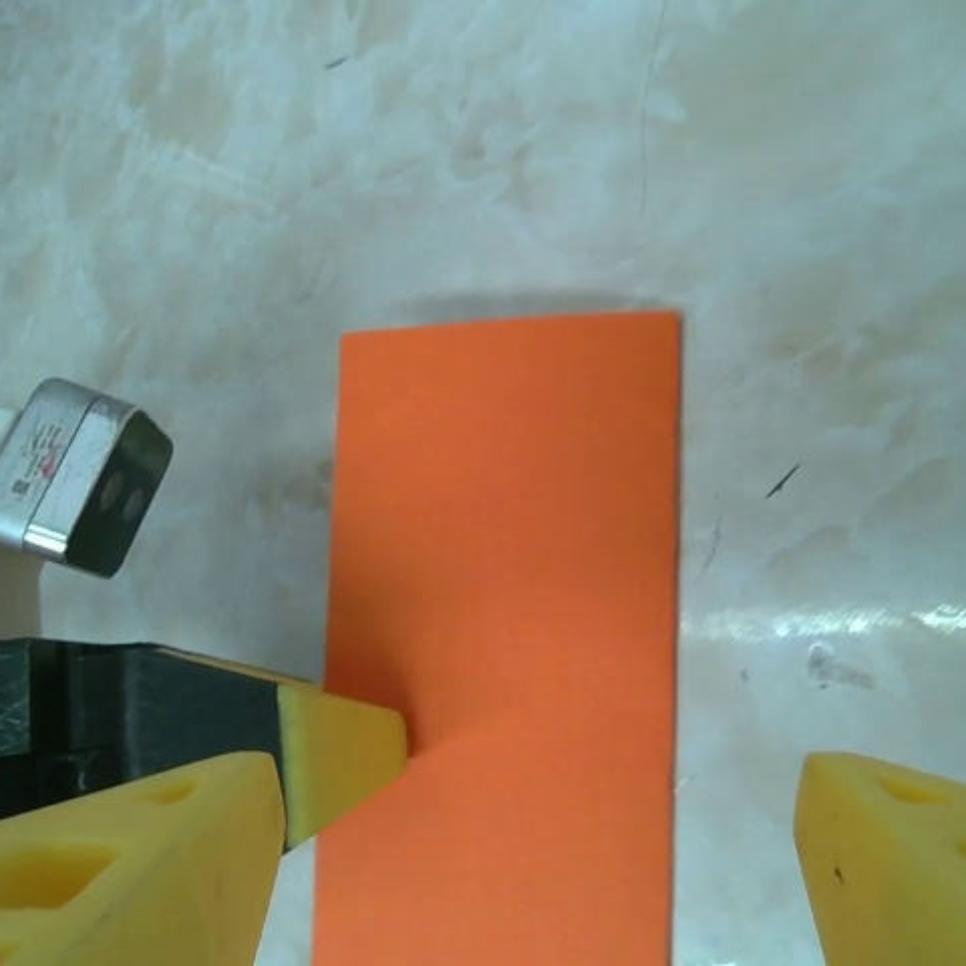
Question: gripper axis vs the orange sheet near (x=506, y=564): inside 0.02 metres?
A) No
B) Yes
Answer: A) No

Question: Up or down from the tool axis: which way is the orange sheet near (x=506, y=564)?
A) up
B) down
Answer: B) down

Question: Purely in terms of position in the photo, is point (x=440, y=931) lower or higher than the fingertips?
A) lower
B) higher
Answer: A) lower

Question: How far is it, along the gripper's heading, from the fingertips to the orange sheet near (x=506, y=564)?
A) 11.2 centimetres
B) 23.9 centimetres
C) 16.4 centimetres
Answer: A) 11.2 centimetres

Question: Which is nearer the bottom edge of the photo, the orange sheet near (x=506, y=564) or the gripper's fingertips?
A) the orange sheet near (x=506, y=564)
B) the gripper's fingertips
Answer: B) the gripper's fingertips

